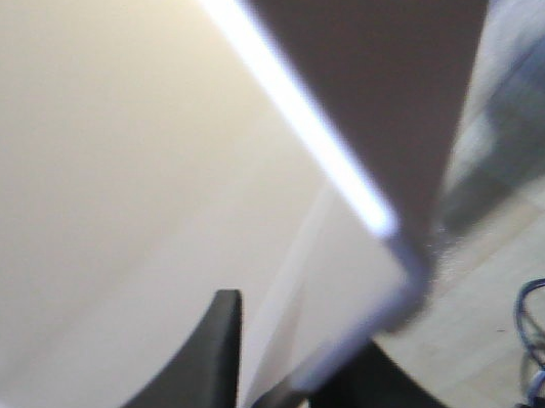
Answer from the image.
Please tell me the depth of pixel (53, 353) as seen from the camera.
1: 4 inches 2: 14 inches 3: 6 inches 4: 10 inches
4: 10 inches
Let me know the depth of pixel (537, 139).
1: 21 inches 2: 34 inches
1: 21 inches
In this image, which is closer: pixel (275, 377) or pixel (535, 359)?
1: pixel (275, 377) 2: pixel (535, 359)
1: pixel (275, 377)
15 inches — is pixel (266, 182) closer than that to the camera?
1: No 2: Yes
2: Yes
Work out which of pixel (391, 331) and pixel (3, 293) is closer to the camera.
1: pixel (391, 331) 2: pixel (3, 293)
2: pixel (3, 293)
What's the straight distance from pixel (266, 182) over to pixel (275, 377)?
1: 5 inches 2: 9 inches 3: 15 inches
1: 5 inches
